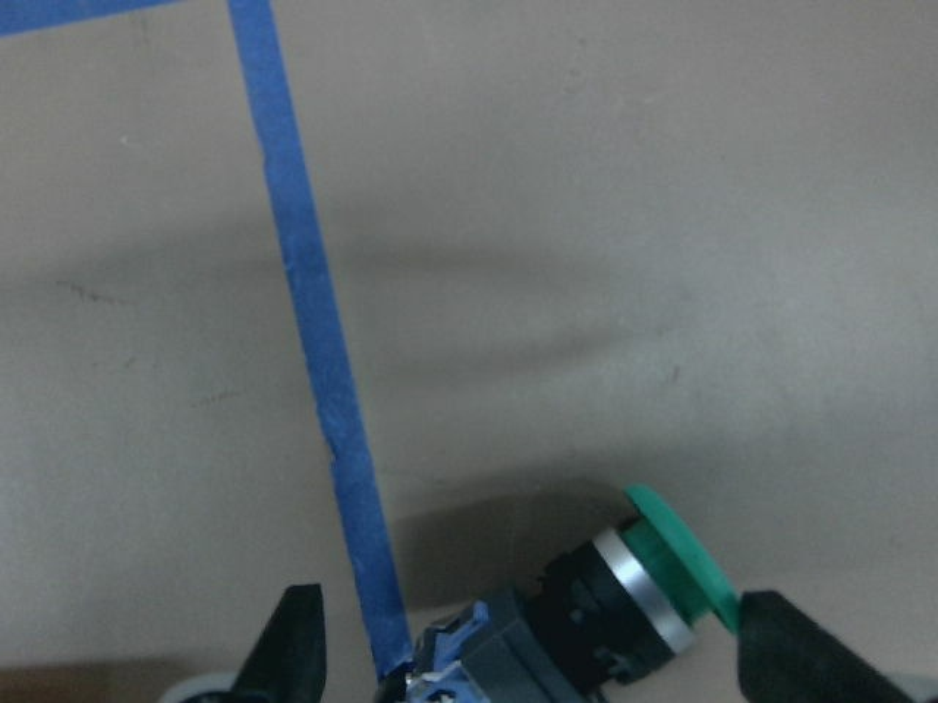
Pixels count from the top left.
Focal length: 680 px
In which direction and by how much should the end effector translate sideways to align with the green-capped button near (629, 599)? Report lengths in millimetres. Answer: right 21 mm
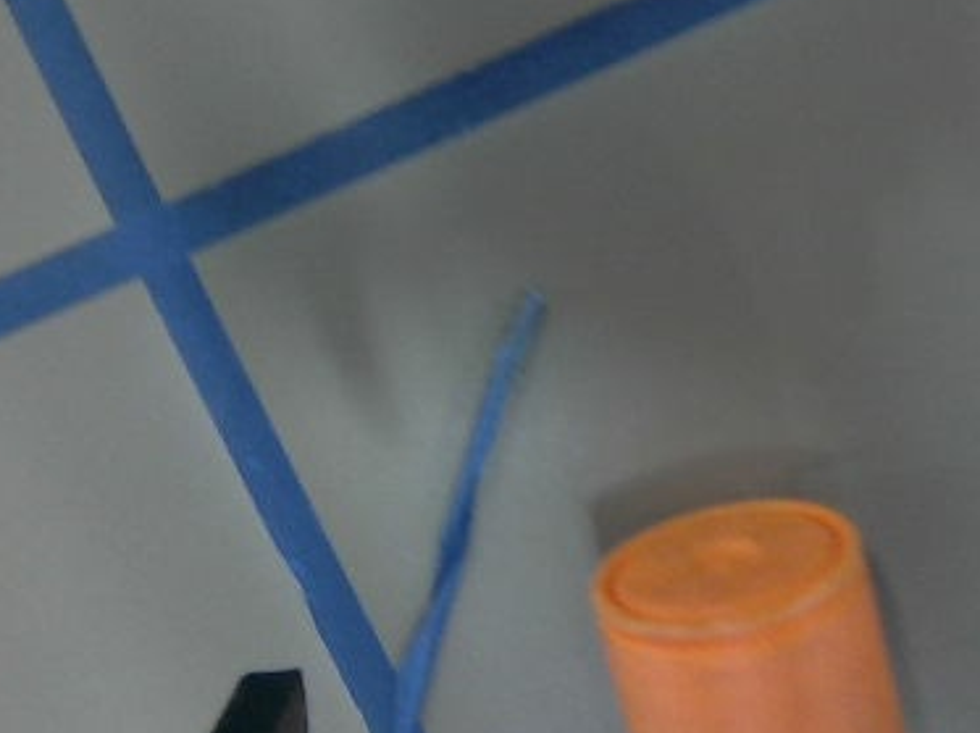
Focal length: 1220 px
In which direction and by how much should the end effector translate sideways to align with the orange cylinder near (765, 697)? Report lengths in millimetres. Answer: right 16 mm
